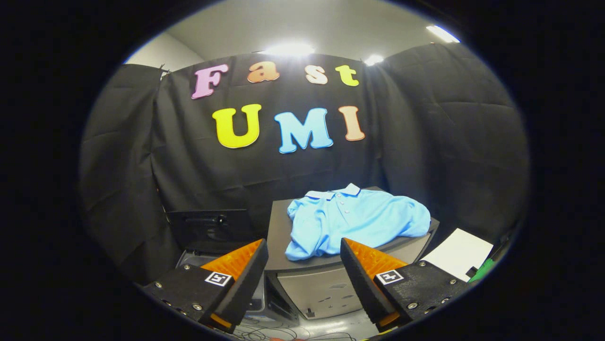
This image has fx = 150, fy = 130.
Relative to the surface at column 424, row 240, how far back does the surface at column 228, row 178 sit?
about 62.8 cm
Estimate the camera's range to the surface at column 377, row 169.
about 112.3 cm
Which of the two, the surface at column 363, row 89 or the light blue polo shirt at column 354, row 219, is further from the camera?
the surface at column 363, row 89
